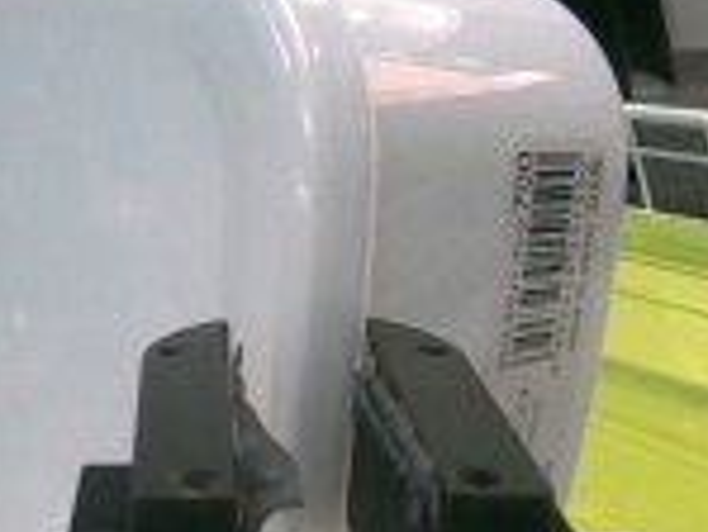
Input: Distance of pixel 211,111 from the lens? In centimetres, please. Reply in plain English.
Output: Pixel 211,111 has a depth from the camera of 10.8 cm.
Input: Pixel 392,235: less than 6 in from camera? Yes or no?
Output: yes
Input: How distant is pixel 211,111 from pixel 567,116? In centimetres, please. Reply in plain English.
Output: Measured in 3D, the distance from pixel 567,116 to pixel 211,111 is 5.0 cm.
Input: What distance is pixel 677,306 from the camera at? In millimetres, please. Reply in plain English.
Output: Relative to the camera, pixel 677,306 sits at a depth of 264 mm.
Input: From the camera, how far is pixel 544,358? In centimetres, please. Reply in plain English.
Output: In camera coordinates, pixel 544,358 has a depth of 14.4 cm.
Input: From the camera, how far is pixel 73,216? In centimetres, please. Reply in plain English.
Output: From the lens, pixel 73,216 is about 14.6 cm away.
